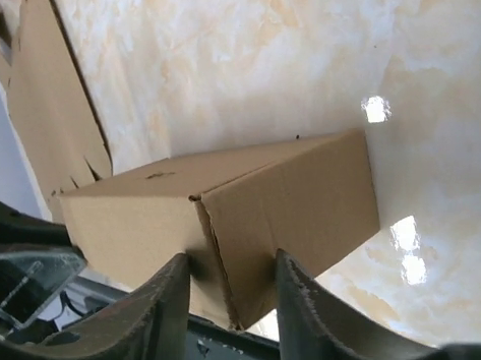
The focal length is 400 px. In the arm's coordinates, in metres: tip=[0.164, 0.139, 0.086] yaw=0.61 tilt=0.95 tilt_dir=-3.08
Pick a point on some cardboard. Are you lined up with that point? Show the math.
Cardboard: pixel (226, 206)
Going straight down, the gripper lands at: (233, 258)
Gap right in the picture ≈ 0.002 m
Gap up in the picture ≈ 0.023 m
Picture right, in the arm's axes = (cos(yaw), sin(yaw)) = (cos(0.61), sin(0.61)) = (0.820, 0.573)
Picture up, in the arm's axes = (-sin(yaw), cos(yaw)) = (-0.573, 0.820)
Move = gap right · picture right + gap up · picture up = 0.002 · (0.820, 0.573) + 0.023 · (-0.573, 0.820) = (-0.012, 0.020) m
New position = tip + move = (0.164, 0.139) + (-0.012, 0.020) = (0.152, 0.159) m
Distance to move = √((-0.012)² + 0.020²) = 0.023 m
Lined up (within 0.02 m)? 0.023 ≥ 0.02, so no
